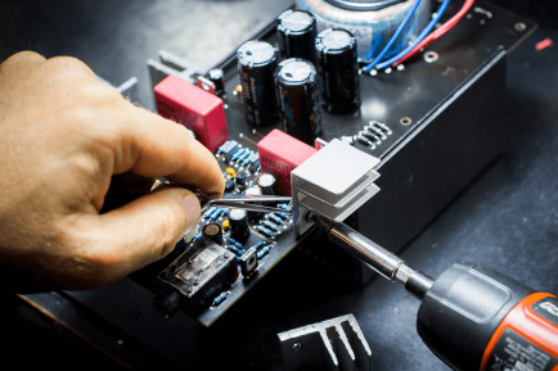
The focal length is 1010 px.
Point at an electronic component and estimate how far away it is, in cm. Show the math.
Pixel: (298, 99)
Edges: (292, 59), (306, 143)
Size in the image = √((306 − 292)² + (143 − 59)²) = 85 px
Real size ≈ 3.7 cm
Depth = focal length × real size / size in the image = 1010 × 3.7 / 85 = 44.0 cm
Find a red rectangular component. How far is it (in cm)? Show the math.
Pixel: (193, 111)
Edges: (160, 82), (226, 139)
Size in the image = √((226 − 160)² + (139 − 82)²) = 87 px
Real size ≈ 3.9 cm
Depth = focal length × real size / size in the image = 1010 × 3.9 / 87 = 45.3 cm
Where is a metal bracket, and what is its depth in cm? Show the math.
Pixel: (332, 184)
Edges: (293, 213), (370, 155)
Size in the image = √((370 − 293)² + (213 − 155)²) = 96 px
Real size ≈ 3.9 cm
Depth = focal length × real size / size in the image = 1010 × 3.9 / 96 = 41.0 cm
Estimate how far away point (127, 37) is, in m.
0.60
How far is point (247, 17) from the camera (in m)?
0.60
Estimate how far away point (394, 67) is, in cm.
49.5
